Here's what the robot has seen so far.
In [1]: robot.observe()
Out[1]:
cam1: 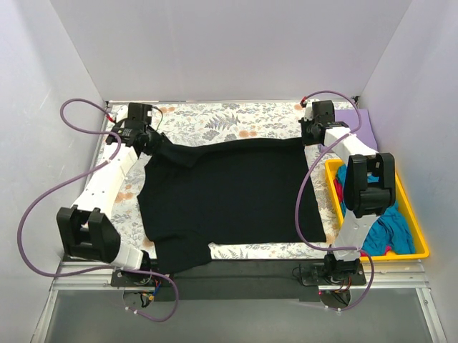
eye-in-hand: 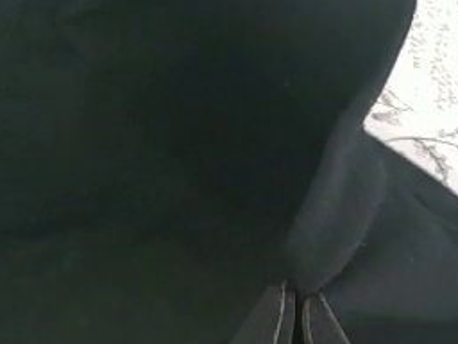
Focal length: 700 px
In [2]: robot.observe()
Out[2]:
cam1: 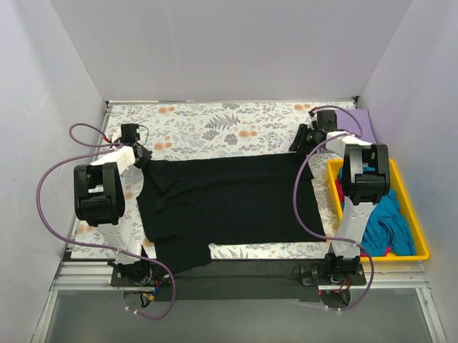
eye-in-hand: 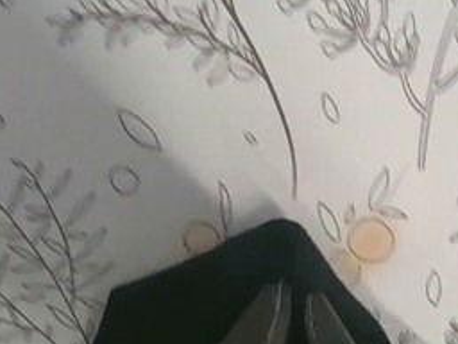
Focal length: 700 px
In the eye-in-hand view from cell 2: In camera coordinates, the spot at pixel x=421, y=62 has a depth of 16.2 centimeters.
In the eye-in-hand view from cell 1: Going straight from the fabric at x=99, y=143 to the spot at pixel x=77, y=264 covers 5.4 centimeters.
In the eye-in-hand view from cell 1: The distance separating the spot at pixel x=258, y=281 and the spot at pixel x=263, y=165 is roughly 5.8 centimeters.
